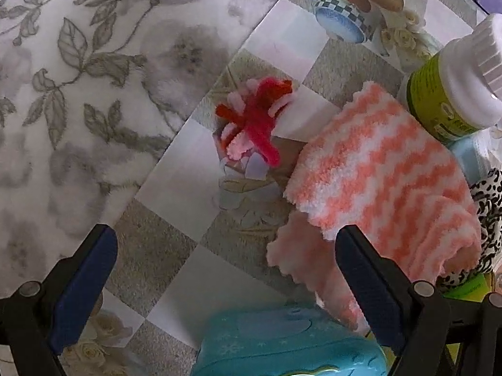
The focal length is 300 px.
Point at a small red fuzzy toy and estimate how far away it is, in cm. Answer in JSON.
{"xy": [253, 109], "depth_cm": 16.5}
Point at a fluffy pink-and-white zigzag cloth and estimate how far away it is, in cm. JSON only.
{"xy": [374, 172], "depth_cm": 15.0}
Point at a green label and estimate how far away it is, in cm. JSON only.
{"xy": [430, 104], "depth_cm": 15.2}
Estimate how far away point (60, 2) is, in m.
0.21
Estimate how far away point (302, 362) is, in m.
0.08
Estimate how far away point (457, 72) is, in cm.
12.2
